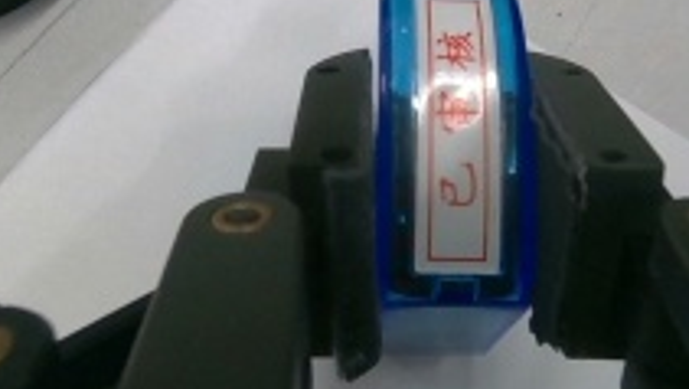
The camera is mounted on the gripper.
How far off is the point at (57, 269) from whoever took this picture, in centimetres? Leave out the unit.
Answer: 13.0
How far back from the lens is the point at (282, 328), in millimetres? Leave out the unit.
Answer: 63
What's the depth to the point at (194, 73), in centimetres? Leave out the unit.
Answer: 14.5
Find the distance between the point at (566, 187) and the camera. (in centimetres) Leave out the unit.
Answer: 8.1
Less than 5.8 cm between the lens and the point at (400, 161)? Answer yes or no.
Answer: No.
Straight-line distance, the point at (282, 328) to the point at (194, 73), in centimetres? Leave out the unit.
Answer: 9.4
